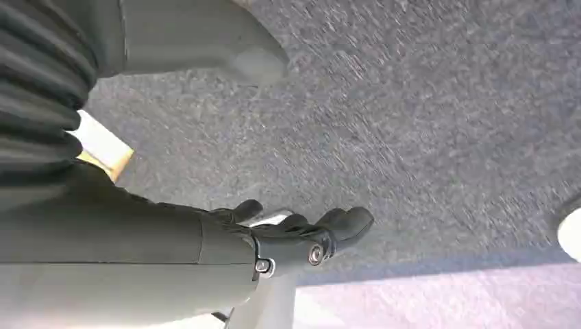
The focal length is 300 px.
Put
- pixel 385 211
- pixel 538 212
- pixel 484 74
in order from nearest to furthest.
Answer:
1. pixel 484 74
2. pixel 538 212
3. pixel 385 211

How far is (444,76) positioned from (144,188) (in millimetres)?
1529

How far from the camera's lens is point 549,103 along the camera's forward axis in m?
0.613

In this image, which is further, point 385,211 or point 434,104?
point 385,211

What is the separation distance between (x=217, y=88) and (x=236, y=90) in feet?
0.231

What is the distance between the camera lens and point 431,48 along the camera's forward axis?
625 mm

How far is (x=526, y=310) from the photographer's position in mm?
1103

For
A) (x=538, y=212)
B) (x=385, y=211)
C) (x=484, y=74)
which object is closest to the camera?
(x=484, y=74)

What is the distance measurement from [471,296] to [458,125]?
82.0cm

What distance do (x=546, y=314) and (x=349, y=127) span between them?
1.035m

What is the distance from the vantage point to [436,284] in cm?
119.2

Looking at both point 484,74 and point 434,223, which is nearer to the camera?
point 484,74

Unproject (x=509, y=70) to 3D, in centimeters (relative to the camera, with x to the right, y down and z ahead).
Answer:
(44.5, -19.5, 59.9)

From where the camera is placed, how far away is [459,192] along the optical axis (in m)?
0.850

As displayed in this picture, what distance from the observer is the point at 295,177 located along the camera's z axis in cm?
107.4

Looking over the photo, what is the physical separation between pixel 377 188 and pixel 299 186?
0.924 feet

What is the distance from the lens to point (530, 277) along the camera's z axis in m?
0.975

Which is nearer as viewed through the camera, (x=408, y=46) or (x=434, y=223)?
(x=408, y=46)

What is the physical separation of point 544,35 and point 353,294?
4.328ft

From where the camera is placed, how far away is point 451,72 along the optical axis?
643mm

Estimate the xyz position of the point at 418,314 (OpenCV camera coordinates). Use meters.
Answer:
(0.611, 0.711, 1.409)

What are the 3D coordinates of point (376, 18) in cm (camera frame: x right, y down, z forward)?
(18.1, -31.4, 62.7)

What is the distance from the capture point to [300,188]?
3.626 feet
